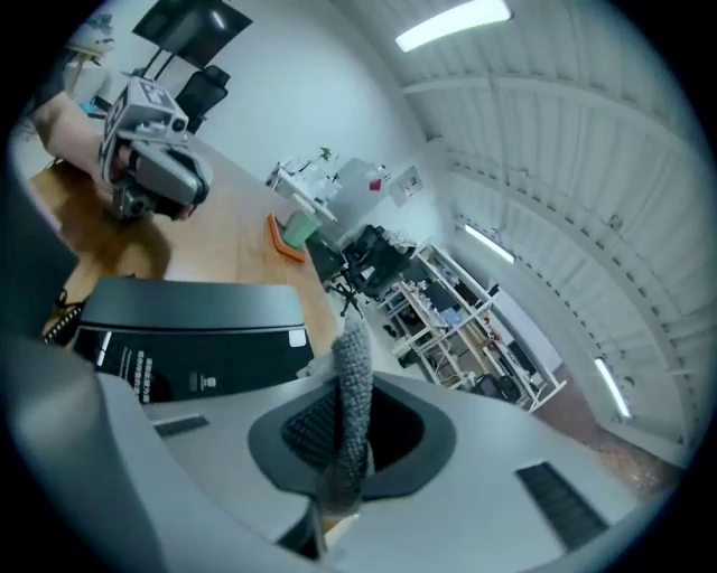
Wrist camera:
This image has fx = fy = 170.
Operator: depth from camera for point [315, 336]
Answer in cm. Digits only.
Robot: 30.0
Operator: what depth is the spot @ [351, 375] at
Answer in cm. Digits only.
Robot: 8.5
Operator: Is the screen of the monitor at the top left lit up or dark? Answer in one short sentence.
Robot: The screen is dark.
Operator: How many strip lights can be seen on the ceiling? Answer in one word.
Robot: Three
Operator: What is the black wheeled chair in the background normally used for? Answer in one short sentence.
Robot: It is used for sitting on, usually at a desk.
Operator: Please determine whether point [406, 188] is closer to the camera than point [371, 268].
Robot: no
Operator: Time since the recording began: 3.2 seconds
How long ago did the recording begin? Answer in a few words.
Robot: 3.2 seconds ago
